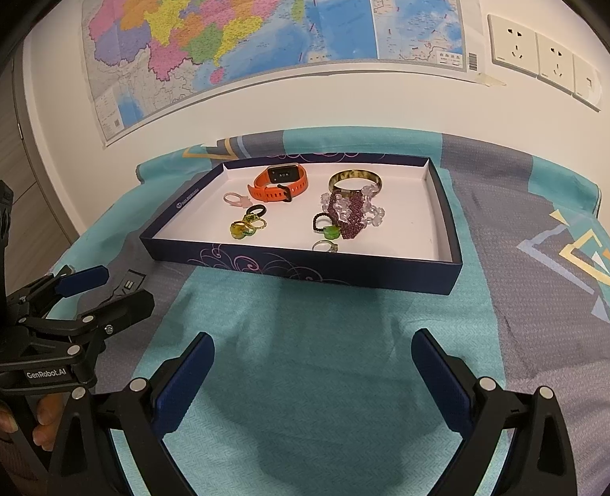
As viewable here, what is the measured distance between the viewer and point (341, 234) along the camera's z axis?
0.210 metres

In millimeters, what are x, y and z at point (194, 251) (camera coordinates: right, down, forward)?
(-98, 2, 201)

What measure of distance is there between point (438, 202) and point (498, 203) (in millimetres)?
98

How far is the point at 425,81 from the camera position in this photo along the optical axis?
264mm

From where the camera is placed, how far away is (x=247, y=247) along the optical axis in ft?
0.570

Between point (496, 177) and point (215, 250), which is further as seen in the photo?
point (496, 177)

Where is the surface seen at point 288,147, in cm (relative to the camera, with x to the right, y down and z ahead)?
(-2.8, -17.0, 38.5)

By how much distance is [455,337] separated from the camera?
0.124m

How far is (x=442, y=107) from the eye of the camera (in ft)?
0.911

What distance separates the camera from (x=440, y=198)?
202mm

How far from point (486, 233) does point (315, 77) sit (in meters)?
0.324

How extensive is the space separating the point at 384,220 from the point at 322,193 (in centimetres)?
8.4

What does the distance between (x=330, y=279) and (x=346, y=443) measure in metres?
0.110

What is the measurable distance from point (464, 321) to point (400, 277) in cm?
5.5

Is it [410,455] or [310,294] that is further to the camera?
[310,294]

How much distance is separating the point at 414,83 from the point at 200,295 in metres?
0.385

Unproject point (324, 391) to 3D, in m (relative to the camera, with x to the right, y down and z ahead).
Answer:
(0.011, 0.079, 0.117)

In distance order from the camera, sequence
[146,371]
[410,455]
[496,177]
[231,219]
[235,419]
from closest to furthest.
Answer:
1. [410,455]
2. [235,419]
3. [146,371]
4. [231,219]
5. [496,177]

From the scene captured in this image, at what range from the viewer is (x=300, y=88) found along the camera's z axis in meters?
0.333

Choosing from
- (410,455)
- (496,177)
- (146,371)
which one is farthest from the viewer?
(496,177)

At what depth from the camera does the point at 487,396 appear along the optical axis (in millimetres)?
47

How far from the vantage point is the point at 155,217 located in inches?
12.53

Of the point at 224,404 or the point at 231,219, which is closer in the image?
the point at 224,404
